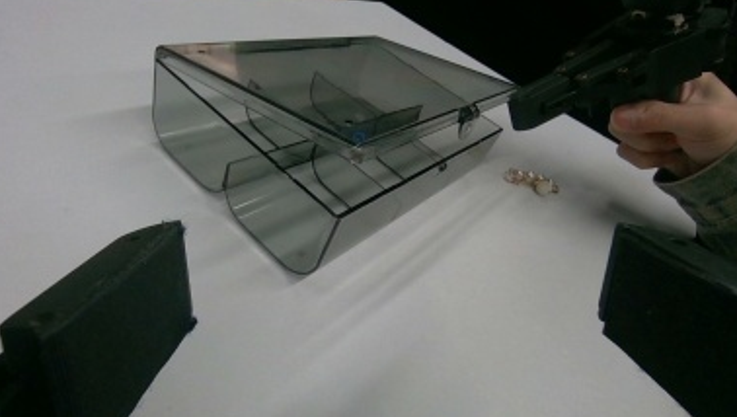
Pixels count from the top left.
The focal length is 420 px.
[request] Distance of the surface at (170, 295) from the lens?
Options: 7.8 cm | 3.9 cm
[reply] 7.8 cm
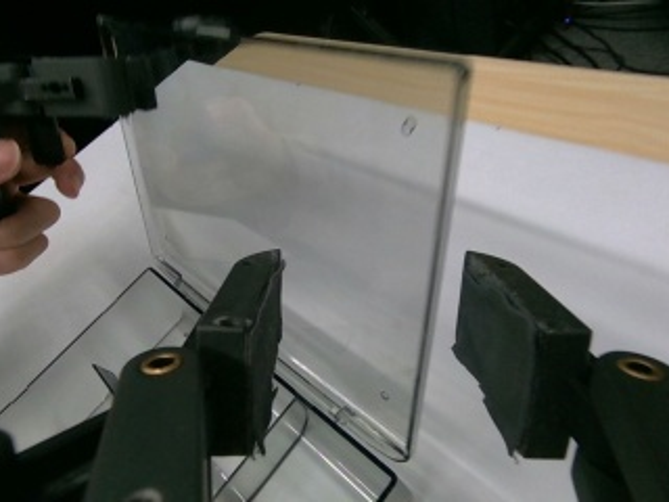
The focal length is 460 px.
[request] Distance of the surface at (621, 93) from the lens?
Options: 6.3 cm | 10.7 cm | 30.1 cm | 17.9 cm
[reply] 30.1 cm
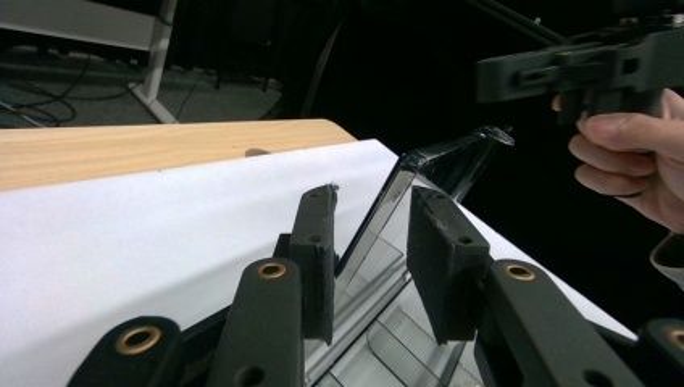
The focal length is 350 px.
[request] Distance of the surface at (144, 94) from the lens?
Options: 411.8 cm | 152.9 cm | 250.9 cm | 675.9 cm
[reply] 152.9 cm
